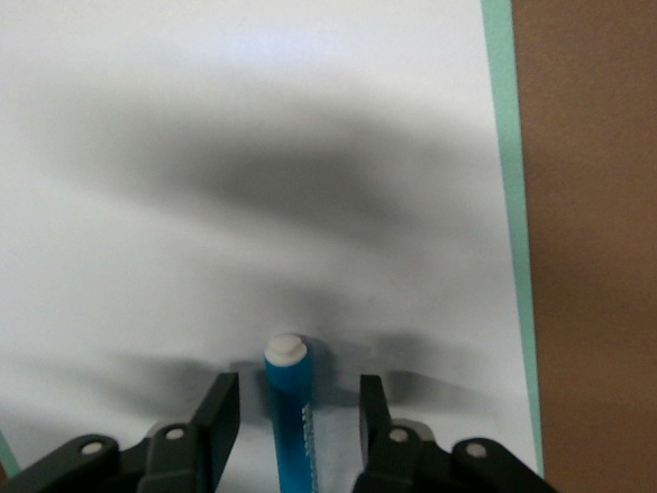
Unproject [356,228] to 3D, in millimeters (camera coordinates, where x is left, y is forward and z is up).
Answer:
(-10, 151, 6)

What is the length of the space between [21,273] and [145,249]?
4.7cm

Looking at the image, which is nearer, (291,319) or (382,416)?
(382,416)

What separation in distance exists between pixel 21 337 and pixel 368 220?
0.138 m

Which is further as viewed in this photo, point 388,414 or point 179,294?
point 179,294

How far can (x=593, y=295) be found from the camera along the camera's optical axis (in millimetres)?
160

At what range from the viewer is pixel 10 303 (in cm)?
16.0

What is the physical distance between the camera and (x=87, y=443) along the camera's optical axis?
0.110 meters

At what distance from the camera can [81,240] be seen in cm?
15.3

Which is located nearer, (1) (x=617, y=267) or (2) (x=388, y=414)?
(2) (x=388, y=414)

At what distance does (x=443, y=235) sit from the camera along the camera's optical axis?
0.497 feet

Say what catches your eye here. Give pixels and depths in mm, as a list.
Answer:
- blue marker [292, 441]: 159 mm

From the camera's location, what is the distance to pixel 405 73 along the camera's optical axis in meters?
0.136

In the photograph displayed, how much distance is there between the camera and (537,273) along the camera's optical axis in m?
0.157

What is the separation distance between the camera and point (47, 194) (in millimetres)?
148

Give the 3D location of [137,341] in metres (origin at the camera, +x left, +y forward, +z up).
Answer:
(0.072, 0.164, -0.036)

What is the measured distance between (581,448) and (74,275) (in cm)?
21.1

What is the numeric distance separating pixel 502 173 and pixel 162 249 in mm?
120
